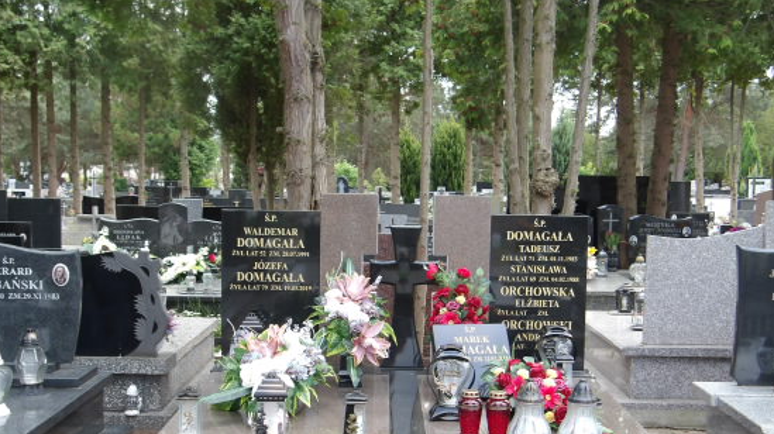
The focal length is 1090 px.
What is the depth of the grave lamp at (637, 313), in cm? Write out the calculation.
Edge pixels: (638, 291), (637, 331)
Real size ≈ 24.8 cm
Size in pixels = √((638 − 637)² + (331 − 291)²) = 40 px
Distance from the camera = focal length × real size ÷ size in pixels = 1090 × 24.8 ÷ 40 = 675.8 cm
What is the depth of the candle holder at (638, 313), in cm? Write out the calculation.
Edge pixels: (638, 290), (637, 331)
Real size ≈ 25.5 cm
Size in pixels = √((638 − 637)² + (331 − 290)²) = 41 px
Distance from the camera = focal length × real size ÷ size in pixels = 1090 × 25.5 ÷ 41 = 677.9 cm
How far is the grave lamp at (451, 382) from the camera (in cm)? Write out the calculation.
Edge pixels: (451, 344), (451, 420)
Real size ≈ 30.3 cm
Size in pixels = 420 − 344 = 76 px
Distance from the camera = focal length × real size ÷ size in pixels = 1090 × 30.3 ÷ 76 = 434.6 cm
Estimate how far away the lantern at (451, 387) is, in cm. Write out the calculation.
Edge pixels: (451, 344), (451, 420)
Real size ≈ 30.0 cm
Size in pixels = 420 − 344 = 76 px
Distance from the camera = focal length × real size ÷ size in pixels = 1090 × 30.0 ÷ 76 = 430.3 cm
